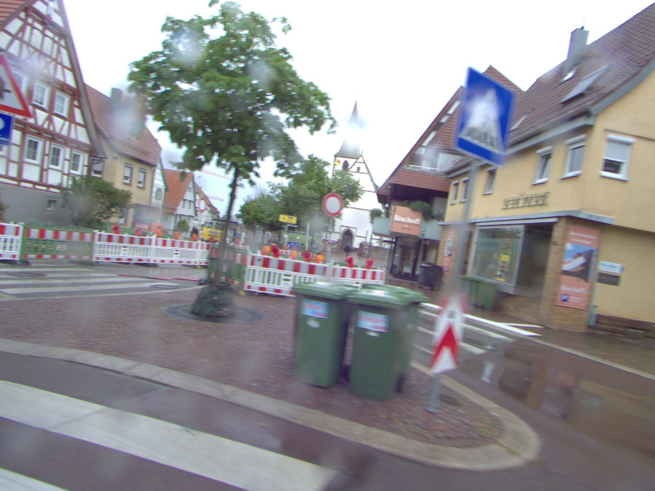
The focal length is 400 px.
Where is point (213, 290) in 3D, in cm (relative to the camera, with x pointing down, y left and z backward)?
(81, 213, -768)

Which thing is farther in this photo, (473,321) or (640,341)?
(640,341)

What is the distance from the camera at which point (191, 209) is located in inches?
2837

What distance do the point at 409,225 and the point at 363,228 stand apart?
4994 centimetres

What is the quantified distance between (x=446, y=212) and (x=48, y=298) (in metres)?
19.3

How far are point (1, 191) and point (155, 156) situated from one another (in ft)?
51.7

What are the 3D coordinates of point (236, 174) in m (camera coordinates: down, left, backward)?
(-1.28, 1.70, -7.67)

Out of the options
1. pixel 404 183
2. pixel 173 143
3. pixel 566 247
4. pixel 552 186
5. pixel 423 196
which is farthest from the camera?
pixel 423 196

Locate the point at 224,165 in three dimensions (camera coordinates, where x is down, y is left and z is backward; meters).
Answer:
(-1.43, 1.91, -7.64)

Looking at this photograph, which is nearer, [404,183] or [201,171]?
[201,171]

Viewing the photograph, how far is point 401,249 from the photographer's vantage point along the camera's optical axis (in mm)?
32528

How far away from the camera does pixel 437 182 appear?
2558 cm

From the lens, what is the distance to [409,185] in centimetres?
2584

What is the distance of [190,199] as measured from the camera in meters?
70.1

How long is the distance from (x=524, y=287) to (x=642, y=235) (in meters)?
3.76

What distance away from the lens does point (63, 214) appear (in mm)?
23407

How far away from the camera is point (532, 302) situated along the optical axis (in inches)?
555

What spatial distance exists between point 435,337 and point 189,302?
17.2ft

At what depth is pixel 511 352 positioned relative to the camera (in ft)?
25.4

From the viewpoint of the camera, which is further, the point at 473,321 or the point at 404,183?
the point at 404,183

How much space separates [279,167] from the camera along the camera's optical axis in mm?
8630

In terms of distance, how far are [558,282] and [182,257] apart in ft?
51.1

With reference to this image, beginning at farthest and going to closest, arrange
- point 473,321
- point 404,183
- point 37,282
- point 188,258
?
1. point 404,183
2. point 188,258
3. point 37,282
4. point 473,321
